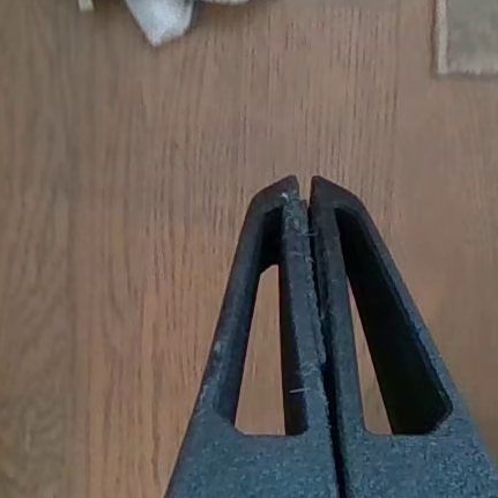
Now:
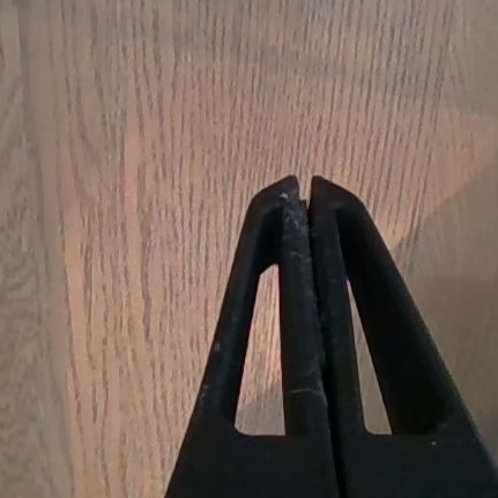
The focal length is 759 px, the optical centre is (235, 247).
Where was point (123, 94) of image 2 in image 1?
[144, 263]
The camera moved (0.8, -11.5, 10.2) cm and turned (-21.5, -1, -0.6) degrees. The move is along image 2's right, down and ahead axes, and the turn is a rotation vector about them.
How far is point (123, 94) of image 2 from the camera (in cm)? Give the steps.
Same point in image 1: (144, 263)
Lens distortion: small
Corrected for the turn = (144, 263) rotated by (21.5, 1, 0.6) degrees = (153, -34)
Shift in y = -34 - 94 = -128 px
Pixels from centre = -34 - 247 = -281 px
Depth = (focal length · move down - pixels from centre · move ahead) / shift = (759 · (-11.5) - (-281) · 10.2) / (-128) = (-8728.5 - (-2866.2)) / (-128) = -5862.3 / (-128) = 45.8 cm
